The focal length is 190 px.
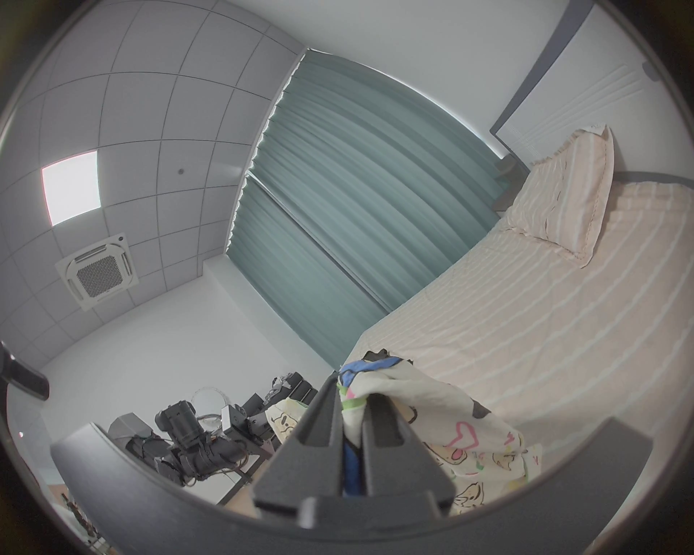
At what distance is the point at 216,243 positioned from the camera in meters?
2.695

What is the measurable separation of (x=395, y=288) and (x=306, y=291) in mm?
1195

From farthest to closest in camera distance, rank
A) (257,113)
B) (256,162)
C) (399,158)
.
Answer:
(256,162), (257,113), (399,158)

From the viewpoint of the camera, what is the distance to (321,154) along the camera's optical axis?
1.659 metres

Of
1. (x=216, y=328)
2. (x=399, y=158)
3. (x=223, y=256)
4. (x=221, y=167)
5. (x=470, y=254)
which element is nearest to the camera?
(x=470, y=254)

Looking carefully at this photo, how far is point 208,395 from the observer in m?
1.907

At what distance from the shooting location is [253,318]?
2.669m

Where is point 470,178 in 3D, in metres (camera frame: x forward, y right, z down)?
(1.235, 1.002, -0.804)

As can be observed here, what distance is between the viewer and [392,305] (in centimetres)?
196.4

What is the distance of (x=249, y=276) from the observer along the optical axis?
2.957 metres

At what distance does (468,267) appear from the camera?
97.5 centimetres

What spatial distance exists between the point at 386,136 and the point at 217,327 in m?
3.355

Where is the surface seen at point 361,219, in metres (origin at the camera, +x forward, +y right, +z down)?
(1.763, 0.148, -0.558)

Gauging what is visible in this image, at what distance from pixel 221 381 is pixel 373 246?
2720 millimetres

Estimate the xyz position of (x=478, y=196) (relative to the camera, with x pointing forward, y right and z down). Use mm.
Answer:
(1258, 1073, -659)

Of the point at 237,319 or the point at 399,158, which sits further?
the point at 237,319

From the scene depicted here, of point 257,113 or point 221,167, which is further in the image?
point 221,167

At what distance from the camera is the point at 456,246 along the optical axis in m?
1.467

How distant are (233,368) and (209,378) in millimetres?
390

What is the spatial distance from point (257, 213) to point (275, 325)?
1701 mm

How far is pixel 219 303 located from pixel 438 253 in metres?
3.301

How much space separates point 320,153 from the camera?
5.429 ft

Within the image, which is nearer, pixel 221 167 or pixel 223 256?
pixel 221 167
